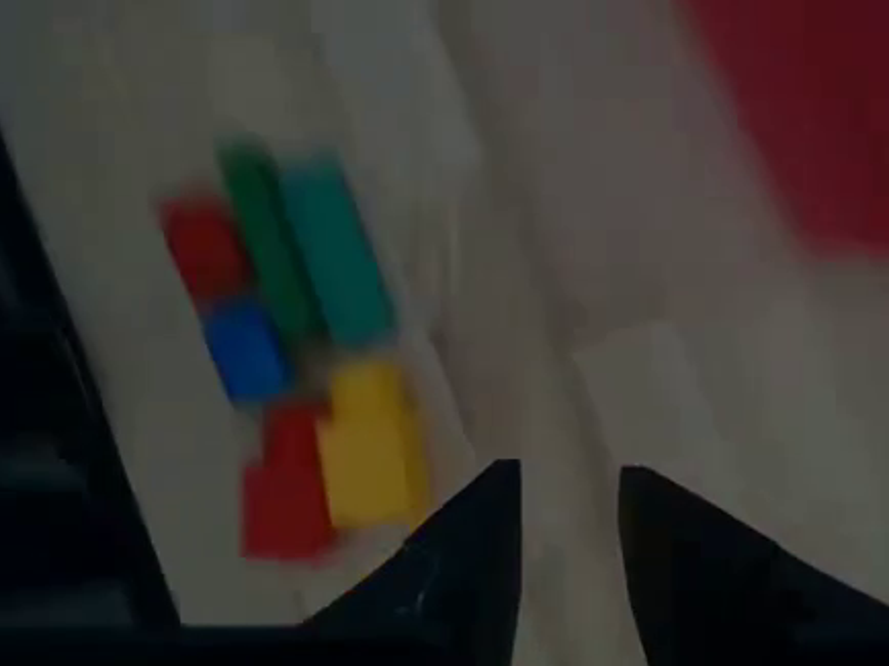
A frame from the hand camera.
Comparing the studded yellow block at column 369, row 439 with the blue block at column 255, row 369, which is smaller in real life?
blue block
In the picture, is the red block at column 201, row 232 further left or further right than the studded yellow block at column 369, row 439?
left
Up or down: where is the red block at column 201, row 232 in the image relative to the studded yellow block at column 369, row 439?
up
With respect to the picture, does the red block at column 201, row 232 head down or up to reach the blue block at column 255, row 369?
down
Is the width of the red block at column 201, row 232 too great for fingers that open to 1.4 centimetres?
Yes.
